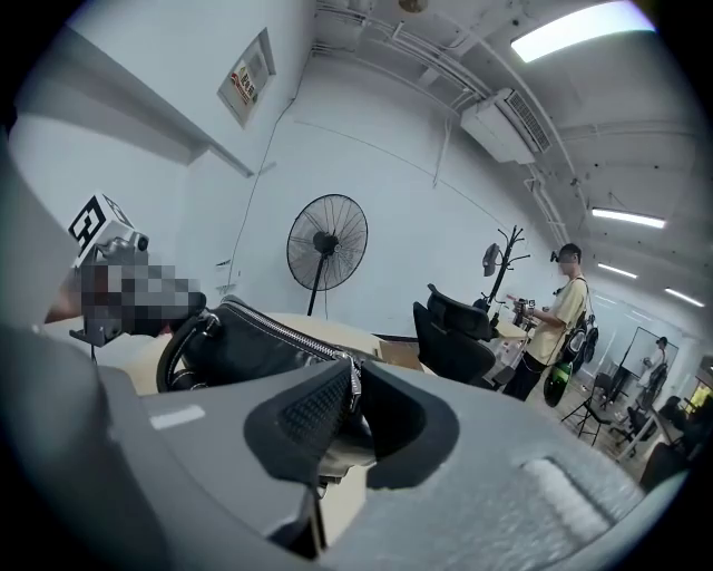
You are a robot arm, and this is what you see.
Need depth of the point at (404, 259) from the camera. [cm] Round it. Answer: Roughly 185cm from the viewpoint.
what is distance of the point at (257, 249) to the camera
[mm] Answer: Approximately 1435mm.
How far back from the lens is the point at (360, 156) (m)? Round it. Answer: 1.43m or so.
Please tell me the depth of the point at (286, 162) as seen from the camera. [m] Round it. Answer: The point at (286, 162) sits about 1.29m away.
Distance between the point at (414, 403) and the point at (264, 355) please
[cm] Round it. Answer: About 12cm apart.
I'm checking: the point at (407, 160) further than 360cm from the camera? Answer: No
